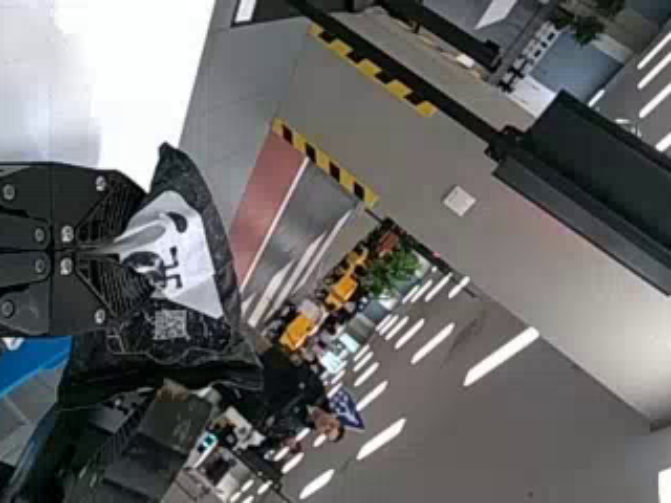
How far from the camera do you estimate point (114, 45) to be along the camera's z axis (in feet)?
1.439

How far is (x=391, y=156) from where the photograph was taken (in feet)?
8.329

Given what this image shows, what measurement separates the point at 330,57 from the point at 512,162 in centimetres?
131.7

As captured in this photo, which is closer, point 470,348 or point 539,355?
point 539,355

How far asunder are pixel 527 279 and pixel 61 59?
2446 millimetres

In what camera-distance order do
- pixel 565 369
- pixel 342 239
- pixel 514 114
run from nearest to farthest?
1. pixel 514 114
2. pixel 565 369
3. pixel 342 239

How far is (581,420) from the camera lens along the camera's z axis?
9.789 feet

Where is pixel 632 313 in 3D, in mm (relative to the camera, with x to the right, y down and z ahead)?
(1410, 296, 2277)

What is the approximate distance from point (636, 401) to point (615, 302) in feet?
1.970

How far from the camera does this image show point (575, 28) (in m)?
7.696

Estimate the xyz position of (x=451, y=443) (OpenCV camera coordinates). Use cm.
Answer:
(103.3, 172.6, 416.4)

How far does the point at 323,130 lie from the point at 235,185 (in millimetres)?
744

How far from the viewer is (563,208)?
1593 mm

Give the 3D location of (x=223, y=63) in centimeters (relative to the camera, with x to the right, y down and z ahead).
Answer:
(-50.7, -84.6, 199.6)

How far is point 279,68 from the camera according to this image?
2.410 meters

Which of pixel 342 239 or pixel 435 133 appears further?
pixel 342 239

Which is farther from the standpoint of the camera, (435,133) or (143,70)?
(435,133)

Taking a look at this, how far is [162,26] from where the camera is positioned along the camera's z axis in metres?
0.476

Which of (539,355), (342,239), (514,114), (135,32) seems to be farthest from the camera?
(342,239)

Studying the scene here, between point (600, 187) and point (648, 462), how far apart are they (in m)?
1.646

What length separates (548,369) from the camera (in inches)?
145.90

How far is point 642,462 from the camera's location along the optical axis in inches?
93.09

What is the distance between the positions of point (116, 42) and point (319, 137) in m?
2.310
